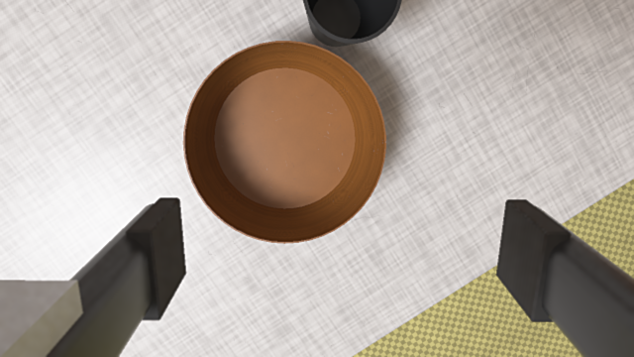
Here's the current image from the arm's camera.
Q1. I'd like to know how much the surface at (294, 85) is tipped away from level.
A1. 0°

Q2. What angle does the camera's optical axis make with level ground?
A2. 80°

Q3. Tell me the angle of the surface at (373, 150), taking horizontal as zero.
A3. 81°

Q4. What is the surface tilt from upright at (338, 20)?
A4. 90°

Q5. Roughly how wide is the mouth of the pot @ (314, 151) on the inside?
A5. 16 cm

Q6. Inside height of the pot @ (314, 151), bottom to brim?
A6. 7 cm

